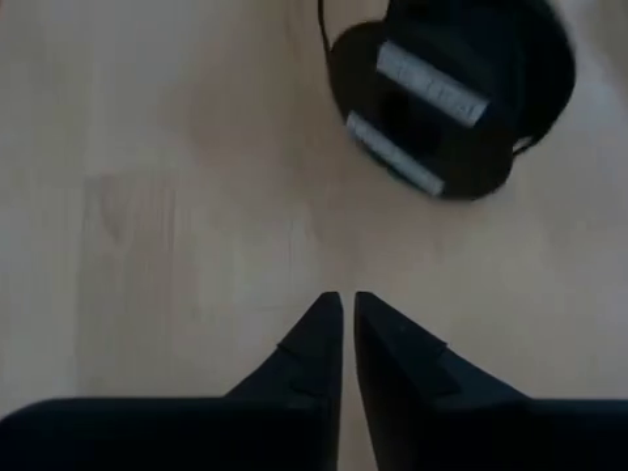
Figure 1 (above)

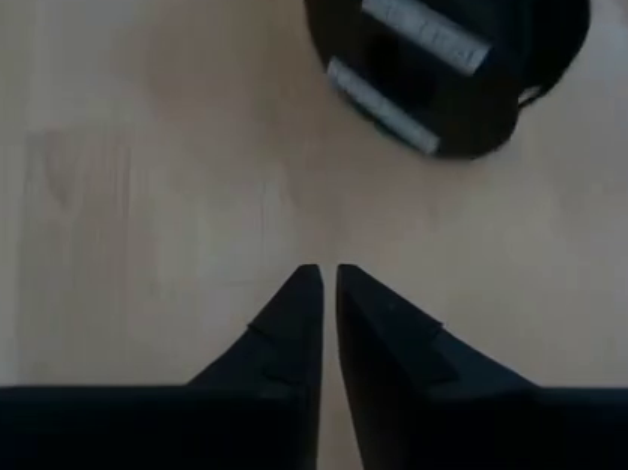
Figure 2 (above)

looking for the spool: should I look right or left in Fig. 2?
right
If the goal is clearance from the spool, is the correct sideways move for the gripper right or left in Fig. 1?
left
